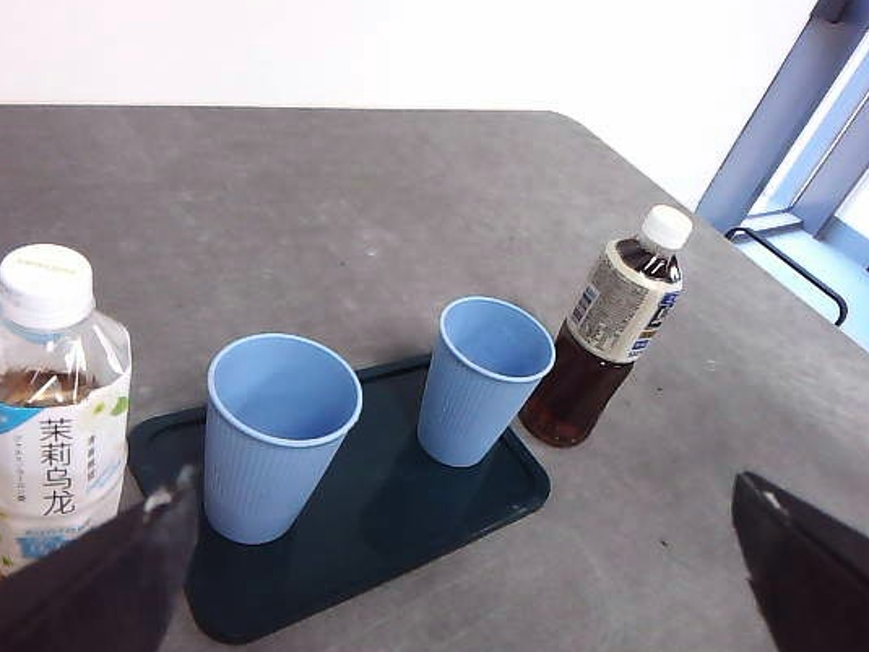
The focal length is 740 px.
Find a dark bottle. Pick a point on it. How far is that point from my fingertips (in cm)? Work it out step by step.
Where the fingertips would meet: pixel (472, 498), depth ≈ 12.3 cm
Dark bottle: pixel (609, 339), depth ≈ 54.8 cm
Ahead = object depth - fingertip depth = 54.8 - 12.3 = 42.5 cm
Right of the fingertips ≈ 10.5 cm
Down from the fingertips ≈ -1.7 cm
Straight-line distance = √(ahead² + right² + down²) = √(42.5² + 10.5² + (-1.7)²) = 43.8 cm
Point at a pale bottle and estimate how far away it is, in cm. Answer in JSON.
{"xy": [41, 402], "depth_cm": 27.7}
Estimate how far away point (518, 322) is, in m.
0.537
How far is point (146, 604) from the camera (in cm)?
10.6
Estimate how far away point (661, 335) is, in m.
0.794
